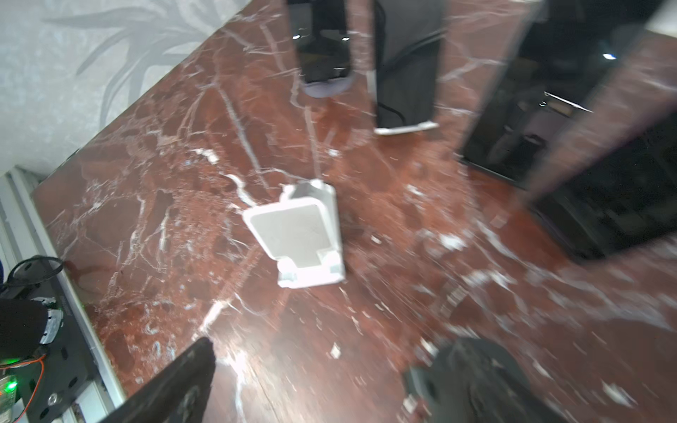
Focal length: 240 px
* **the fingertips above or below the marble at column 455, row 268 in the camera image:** below
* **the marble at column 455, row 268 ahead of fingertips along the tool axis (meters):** 0.13
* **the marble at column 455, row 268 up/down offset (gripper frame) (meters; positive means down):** 0.07
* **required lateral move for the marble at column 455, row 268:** right
